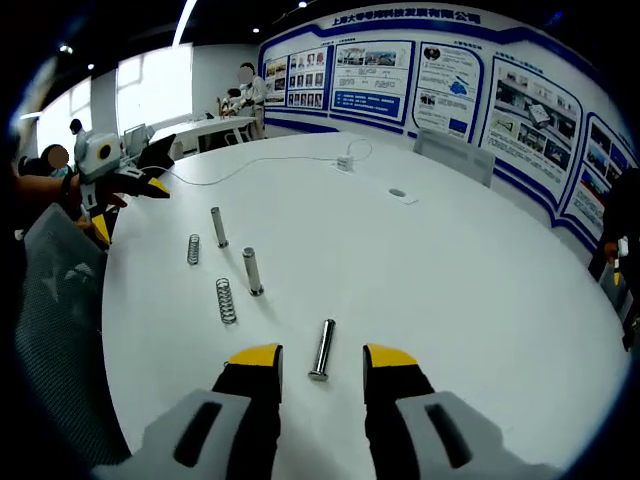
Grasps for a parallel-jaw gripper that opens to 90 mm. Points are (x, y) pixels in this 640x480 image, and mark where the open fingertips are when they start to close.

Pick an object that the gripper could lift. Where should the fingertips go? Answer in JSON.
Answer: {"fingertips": [[241, 289], [264, 260]]}

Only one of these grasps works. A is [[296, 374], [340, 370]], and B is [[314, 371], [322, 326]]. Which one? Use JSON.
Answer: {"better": "A", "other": "too_narrow"}

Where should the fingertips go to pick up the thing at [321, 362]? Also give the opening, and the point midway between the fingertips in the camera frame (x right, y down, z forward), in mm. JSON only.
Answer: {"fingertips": [[311, 387], [336, 315]], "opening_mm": 77, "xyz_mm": [2, 91, 173]}

